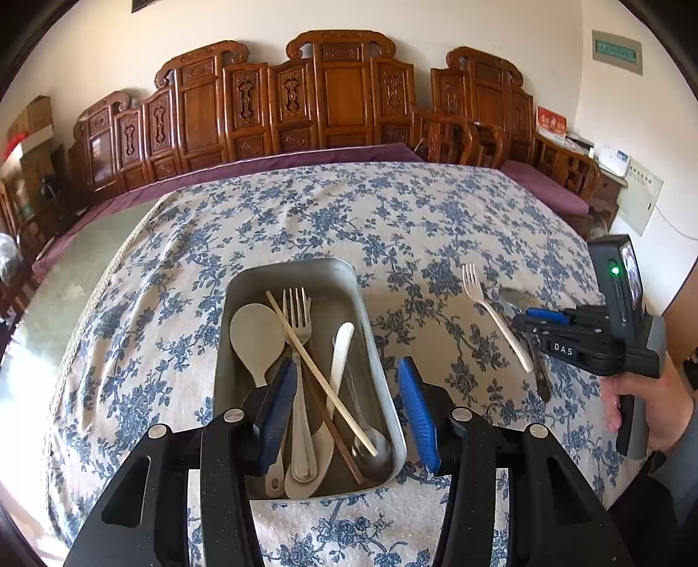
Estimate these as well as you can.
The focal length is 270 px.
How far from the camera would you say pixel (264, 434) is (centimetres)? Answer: 7.2 cm
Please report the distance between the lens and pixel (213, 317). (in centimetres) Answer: 28.0 cm
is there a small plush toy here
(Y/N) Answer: N
